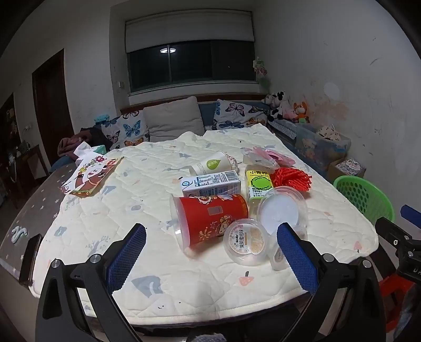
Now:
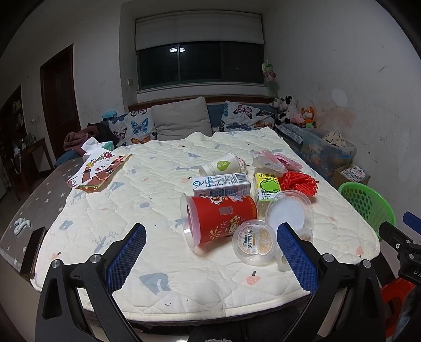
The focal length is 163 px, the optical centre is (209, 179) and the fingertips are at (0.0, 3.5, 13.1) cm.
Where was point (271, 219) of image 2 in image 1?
[264, 217]
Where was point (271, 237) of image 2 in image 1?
[263, 236]
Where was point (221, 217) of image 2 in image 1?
[211, 217]
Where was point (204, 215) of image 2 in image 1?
[193, 216]
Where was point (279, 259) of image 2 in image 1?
[272, 258]
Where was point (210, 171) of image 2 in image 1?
[200, 170]
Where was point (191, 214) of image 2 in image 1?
[179, 215]
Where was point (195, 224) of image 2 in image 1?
[184, 225]
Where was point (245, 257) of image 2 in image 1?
[237, 257]
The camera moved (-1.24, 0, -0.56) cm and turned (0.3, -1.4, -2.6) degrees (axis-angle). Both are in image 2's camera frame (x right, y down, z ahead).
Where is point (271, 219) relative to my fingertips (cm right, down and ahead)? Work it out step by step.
In image 1: (264, 217)
Lens distortion: small
Corrected for the turn = (264, 217) rotated by (-0.3, 1.4, 2.6) degrees = (267, 221)
Shift in x = 267 - 271 = -4 px, too small to triangulate
Depth ≈ 25.4 cm
Right of the camera ≈ 10.5 cm
Down from the camera ≈ 6.8 cm
Offset = (right, down, depth) - fingertips = (10.5, 6.8, 25.4) - (0.0, 3.5, 13.1) = (10.5, 3.3, 12.3) cm
Is that point where the fingertips would close? no
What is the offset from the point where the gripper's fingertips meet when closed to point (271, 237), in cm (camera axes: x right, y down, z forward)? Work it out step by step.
In image 1: (263, 236)
Lens distortion: too large to triangulate
Depth ≈ 20.2 cm
Right of the camera ≈ 8.5 cm
Down from the camera ≈ 8.0 cm
Offset = (right, down, depth) - fingertips = (8.5, 8.0, 20.2) - (0.0, 3.5, 13.1) = (8.5, 4.5, 7.1) cm
Is that point where the fingertips would close? no
